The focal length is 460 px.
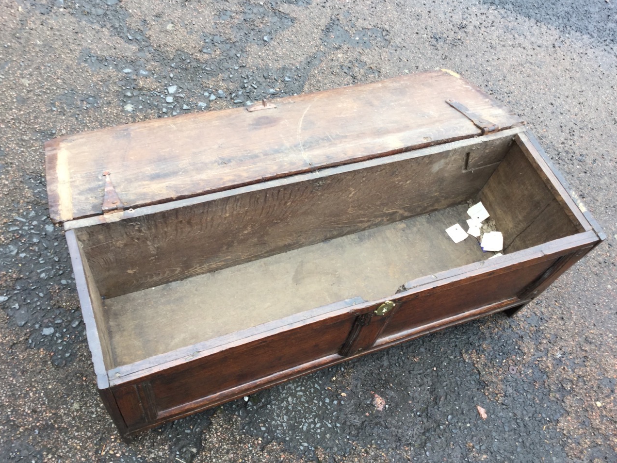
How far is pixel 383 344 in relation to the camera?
266cm

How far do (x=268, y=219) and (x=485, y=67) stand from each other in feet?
11.2

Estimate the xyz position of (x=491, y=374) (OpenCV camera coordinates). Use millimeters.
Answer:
(1166, 912, 2927)

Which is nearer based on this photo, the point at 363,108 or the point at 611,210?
the point at 363,108

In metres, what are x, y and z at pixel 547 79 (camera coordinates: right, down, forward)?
(2.53, -1.60, 4.85)

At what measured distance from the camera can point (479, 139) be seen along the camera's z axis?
2758 mm

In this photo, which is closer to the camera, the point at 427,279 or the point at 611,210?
the point at 427,279

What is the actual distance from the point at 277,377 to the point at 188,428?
0.58m

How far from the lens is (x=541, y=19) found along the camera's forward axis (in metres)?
5.44

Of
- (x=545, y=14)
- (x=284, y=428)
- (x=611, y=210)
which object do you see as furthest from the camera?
(x=545, y=14)

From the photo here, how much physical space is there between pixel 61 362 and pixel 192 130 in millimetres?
1489

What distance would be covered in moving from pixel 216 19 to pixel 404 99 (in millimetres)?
2443

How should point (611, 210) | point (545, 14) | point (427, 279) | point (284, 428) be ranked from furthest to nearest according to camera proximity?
1. point (545, 14)
2. point (611, 210)
3. point (284, 428)
4. point (427, 279)

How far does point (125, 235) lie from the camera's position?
227cm

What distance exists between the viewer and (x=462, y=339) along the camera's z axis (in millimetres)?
3044

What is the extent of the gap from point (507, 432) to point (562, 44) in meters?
4.52

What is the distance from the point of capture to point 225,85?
3994mm

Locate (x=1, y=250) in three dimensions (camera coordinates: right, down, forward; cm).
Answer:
(-190, 12, 283)

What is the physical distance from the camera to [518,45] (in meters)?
5.10

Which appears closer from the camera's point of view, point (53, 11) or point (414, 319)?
point (414, 319)

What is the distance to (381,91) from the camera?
2890 mm

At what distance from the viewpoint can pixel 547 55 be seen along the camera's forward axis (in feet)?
16.7

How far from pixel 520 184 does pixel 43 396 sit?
3.06 meters
